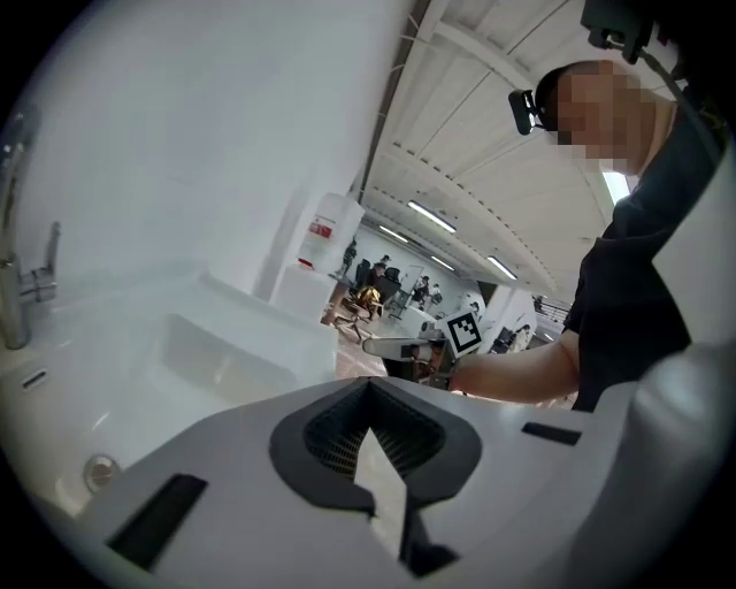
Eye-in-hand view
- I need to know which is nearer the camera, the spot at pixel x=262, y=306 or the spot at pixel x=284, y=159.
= spot at pixel x=262, y=306
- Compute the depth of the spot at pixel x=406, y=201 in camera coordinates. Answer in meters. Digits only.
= 4.09
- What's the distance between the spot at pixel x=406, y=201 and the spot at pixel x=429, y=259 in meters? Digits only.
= 2.08
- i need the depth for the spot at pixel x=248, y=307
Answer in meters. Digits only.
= 0.41
